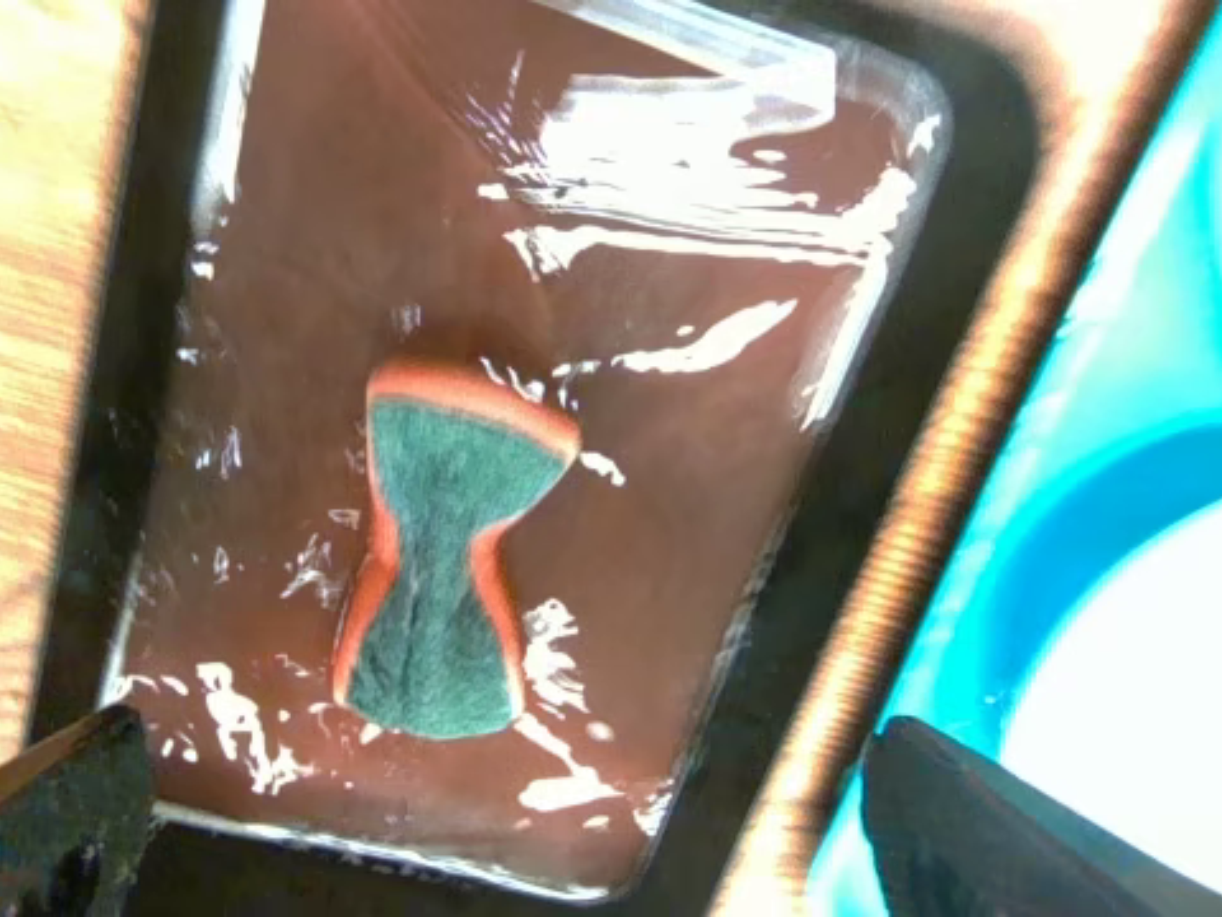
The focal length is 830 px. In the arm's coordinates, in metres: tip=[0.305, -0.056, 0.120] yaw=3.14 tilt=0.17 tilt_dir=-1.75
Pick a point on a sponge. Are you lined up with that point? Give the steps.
Sponge: pixel (469, 454)
Spot straight below the gripper: (492, 478)
Gap right in the picture ≈ -0.005 m
Gap up in the picture ≈ 0.006 m
Picture right, in the arm's axes = (cos(yaw), sin(yaw)) = (cos(3.14), sin(3.14)) = (-1.000, 0.002)
Picture up, in the arm's axes = (-sin(yaw), cos(yaw)) = (-0.002, -1.000)
Move = gap right × picture right + gap up × picture up = -0.005 × (-1.000, 0.002) + 0.006 × (-0.002, -1.000) = (0.005, -0.006) m
Target = tip + move = (0.305, -0.056) + (0.005, -0.006) = (0.310, -0.062) m
Distance to move = √(0.005² + (-0.006)²) = 0.008 m
Lined up (within 0.02 m)? 0.008 < 0.02, so yes
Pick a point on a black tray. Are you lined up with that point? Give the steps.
Black tray: pixel (210, 874)
Spot straight below the gripper: (492, 478)
Gap right in the picture ≈ -0.084 m
Gap up in the picture ≈ -0.127 m
Picture right, in the arm's axes = (cos(yaw), sin(yaw)) = (cos(3.14), sin(3.14)) = (-1.000, 0.002)
Picture up, in the arm's axes = (-sin(yaw), cos(yaw)) = (-0.002, -1.000)
Move = gap right × picture right + gap up × picture up = -0.084 × (-1.000, 0.002) + (-0.127) × (-0.002, -1.000) = (0.084, 0.127) m
Target = tip + move = (0.305, -0.056) + (0.084, 0.127) = (0.389, 0.071) m
Distance to move = √(0.084² + 0.127²) = 0.152 m
Lined up (within 0.02 m)? 0.152 ≥ 0.02, so no
